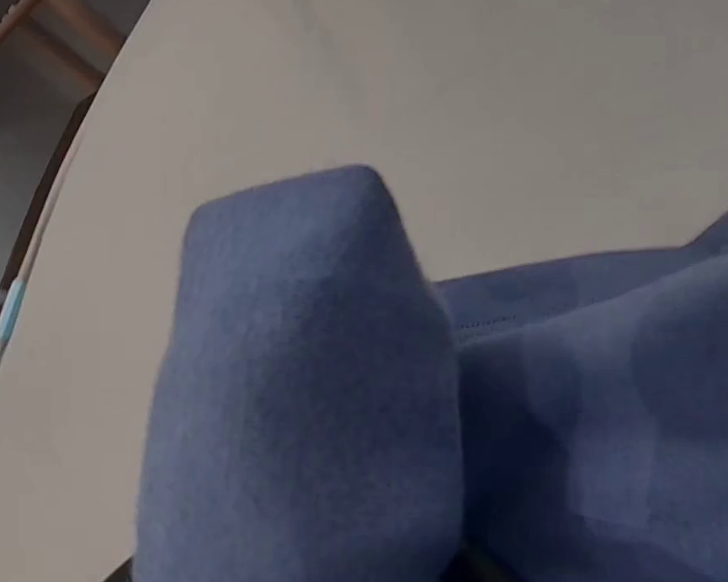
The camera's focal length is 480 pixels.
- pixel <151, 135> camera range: 30.3 centimeters
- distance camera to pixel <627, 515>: 9.0 centimeters
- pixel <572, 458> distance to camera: 10.2 centimeters
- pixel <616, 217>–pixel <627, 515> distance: 9.3 centimeters
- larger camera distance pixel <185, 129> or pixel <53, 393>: Pixel <185, 129>
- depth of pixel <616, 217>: 14.2 centimeters
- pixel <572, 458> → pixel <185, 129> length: 28.1 centimeters
